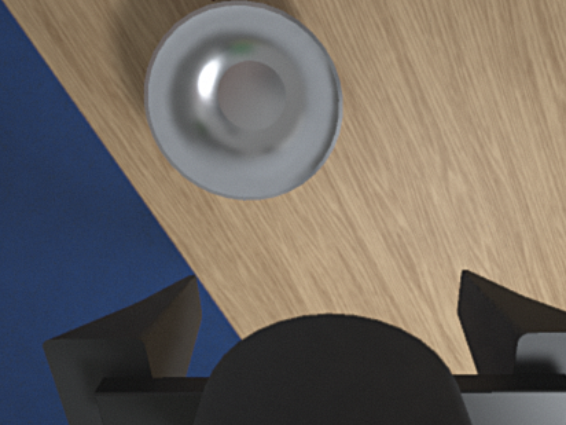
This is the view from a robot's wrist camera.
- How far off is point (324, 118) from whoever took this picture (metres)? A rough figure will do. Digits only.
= 0.36
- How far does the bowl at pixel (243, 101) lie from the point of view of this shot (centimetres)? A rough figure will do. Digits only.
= 38
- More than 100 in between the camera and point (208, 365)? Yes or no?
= no
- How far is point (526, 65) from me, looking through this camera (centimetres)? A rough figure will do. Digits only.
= 36
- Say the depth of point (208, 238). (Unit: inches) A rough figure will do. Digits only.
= 18
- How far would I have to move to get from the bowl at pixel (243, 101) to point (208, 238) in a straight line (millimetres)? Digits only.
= 141
